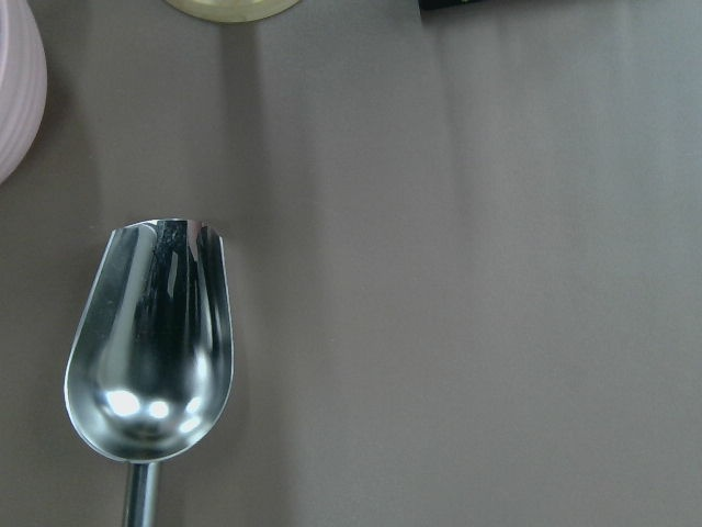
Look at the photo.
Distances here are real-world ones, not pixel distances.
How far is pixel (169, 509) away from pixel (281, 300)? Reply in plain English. 153mm or so.
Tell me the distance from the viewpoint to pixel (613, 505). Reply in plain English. 328mm.
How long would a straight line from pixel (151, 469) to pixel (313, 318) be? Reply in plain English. Just about 133mm.
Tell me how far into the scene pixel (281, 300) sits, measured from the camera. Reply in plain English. Depth: 333mm.
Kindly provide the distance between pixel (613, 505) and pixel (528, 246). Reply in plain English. My estimate is 177mm.
